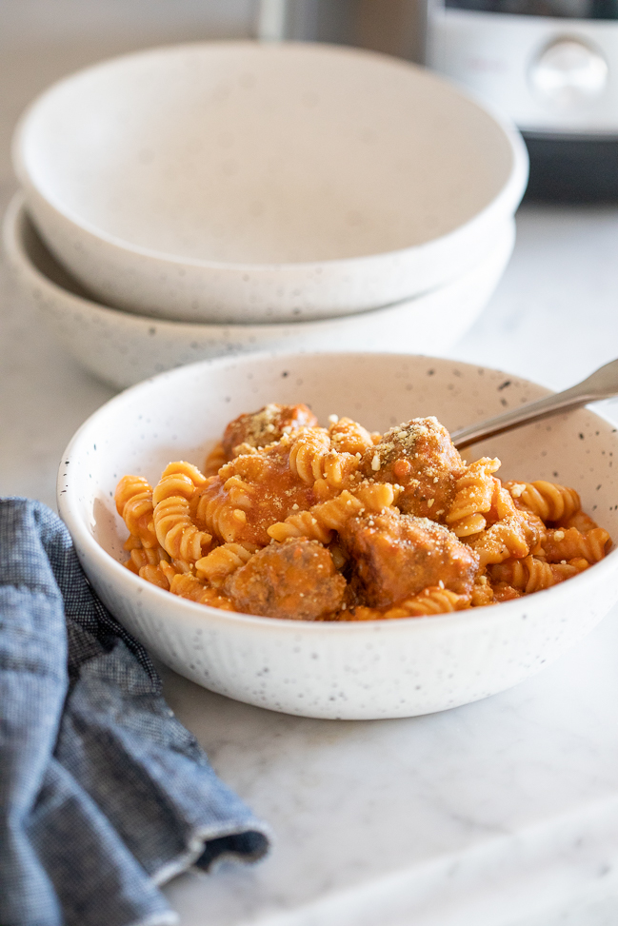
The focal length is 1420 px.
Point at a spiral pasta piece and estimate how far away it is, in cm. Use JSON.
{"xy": [335, 512], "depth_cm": 41.2}
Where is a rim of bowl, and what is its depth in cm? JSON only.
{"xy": [114, 242], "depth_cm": 50.5}
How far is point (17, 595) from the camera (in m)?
0.392
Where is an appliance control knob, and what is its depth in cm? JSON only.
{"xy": [568, 72], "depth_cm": 63.7}
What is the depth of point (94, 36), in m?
0.831
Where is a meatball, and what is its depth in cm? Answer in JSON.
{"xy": [405, 558], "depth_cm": 40.0}
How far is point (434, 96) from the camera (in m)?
0.626
